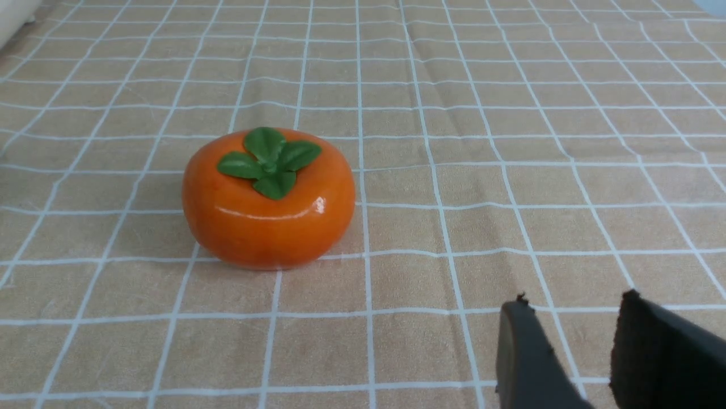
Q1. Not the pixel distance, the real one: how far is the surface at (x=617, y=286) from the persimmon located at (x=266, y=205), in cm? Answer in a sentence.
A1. Between the surface at (x=617, y=286) and the persimmon located at (x=266, y=205), the distance is 19.3 centimeters.

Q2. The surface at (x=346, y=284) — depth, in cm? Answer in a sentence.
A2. The camera is separated from the surface at (x=346, y=284) by 28.0 centimeters.

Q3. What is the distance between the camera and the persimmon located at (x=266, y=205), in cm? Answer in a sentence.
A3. The persimmon located at (x=266, y=205) sits 24.8 centimeters from the camera.

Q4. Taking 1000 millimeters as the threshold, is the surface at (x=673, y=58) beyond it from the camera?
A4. nope

